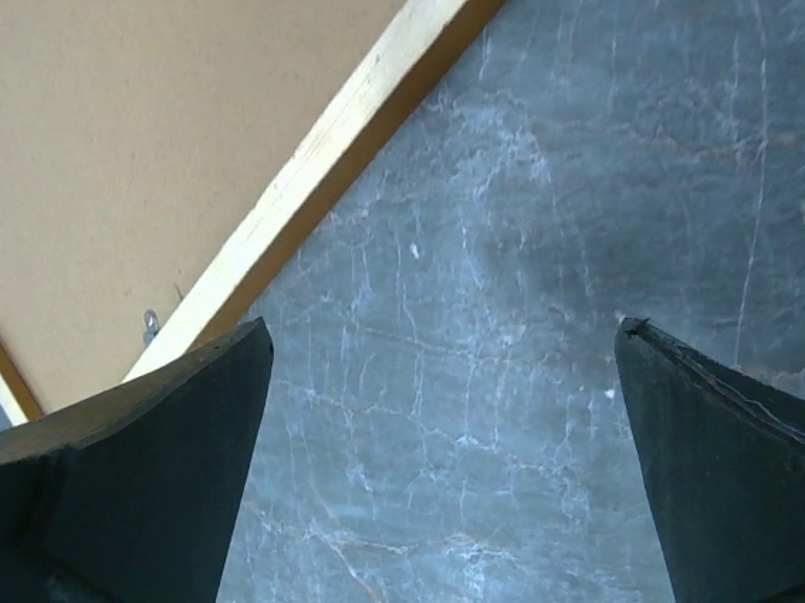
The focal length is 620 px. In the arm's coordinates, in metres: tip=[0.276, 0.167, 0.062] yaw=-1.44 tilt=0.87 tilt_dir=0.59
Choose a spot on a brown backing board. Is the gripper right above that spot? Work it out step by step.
Brown backing board: at (102, 67)
Spot straight below the gripper: (521, 297)
Error right in the picture ≈ -0.185 m
Error up in the picture ≈ 0.085 m
Picture right, in the arm's axes = (cos(yaw), sin(yaw)) = (cos(-1.44), sin(-1.44)) = (0.130, -0.991)
Picture up, in the arm's axes = (-sin(yaw), cos(yaw)) = (0.991, 0.130)
Move = error right * picture right + error up * picture up = -0.185 * (0.130, -0.991) + 0.085 * (0.991, 0.130) = (0.060, 0.194) m
Target = tip + move = (0.276, 0.167) + (0.060, 0.194) = (0.336, 0.361) m
Distance to move = sqrt(0.060^2 + 0.194^2) = 0.203 m
Lined up (within 0.02 m)? 0.203 >= 0.02, so no
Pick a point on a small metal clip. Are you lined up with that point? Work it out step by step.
Small metal clip: at (148, 315)
Spot straight below the gripper: (521, 297)
Error right in the picture ≈ -0.168 m
Error up in the picture ≈ -0.022 m
Picture right, in the arm's axes = (cos(yaw), sin(yaw)) = (cos(-1.44), sin(-1.44)) = (0.130, -0.991)
Picture up, in the arm's axes = (-sin(yaw), cos(yaw)) = (0.991, 0.130)
Move = error right * picture right + error up * picture up = -0.168 * (0.130, -0.991) + (-0.022) * (0.991, 0.130) = (-0.044, 0.164) m
Target = tip + move = (0.276, 0.167) + (-0.044, 0.164) = (0.232, 0.331) m
Distance to move = sqrt((-0.044)^2 + 0.164^2) = 0.170 m
Lined up (within 0.02 m)? 0.170 >= 0.02, so no
